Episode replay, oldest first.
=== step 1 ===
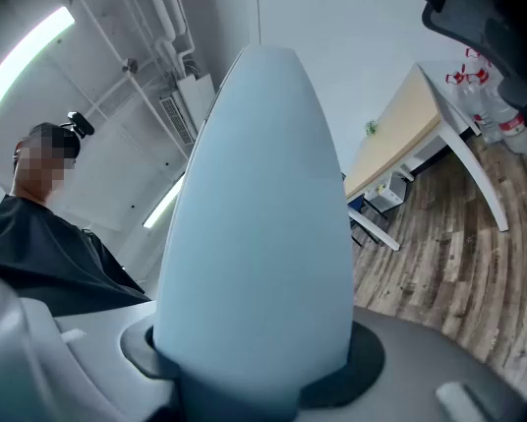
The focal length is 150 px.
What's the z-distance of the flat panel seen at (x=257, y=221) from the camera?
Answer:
0.068 metres from the camera.
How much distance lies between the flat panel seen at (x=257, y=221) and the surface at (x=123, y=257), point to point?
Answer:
My estimate is 4.433 metres.
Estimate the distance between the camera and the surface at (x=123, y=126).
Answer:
I'd say 1.673 metres.
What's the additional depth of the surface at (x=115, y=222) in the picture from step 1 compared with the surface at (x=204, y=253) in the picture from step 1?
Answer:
That's about 2.195 metres.
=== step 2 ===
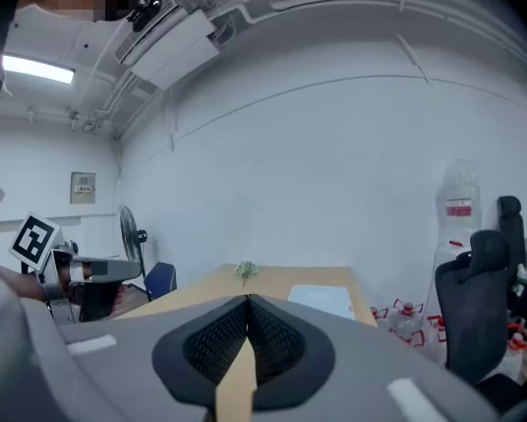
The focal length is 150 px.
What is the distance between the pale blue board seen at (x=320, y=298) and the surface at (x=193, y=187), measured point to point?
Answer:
My estimate is 1.528 metres.
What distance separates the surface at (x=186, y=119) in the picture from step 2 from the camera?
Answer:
The surface at (x=186, y=119) in the picture from step 2 sits about 1.633 metres away.
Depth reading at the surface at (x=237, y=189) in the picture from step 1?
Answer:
I'd estimate 0.072 metres.
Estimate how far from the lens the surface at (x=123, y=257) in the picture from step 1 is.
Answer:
Looks like 2.650 metres.
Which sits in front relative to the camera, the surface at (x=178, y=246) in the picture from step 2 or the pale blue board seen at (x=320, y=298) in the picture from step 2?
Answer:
The pale blue board seen at (x=320, y=298) in the picture from step 2.
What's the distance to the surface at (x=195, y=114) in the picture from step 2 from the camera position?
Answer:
1.590 metres.
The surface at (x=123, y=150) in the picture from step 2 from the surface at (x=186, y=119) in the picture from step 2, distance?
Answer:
That's roughly 2.009 metres.
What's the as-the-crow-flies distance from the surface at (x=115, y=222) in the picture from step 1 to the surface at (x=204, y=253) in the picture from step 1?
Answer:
The distance is about 3.757 metres.
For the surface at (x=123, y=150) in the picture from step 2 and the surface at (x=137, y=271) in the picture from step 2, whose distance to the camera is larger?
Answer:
The farther one is the surface at (x=123, y=150) in the picture from step 2.
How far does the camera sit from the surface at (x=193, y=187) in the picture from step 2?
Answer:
I'd say 1.516 metres.
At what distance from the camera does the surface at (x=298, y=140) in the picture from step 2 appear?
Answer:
The depth is 1.164 metres.
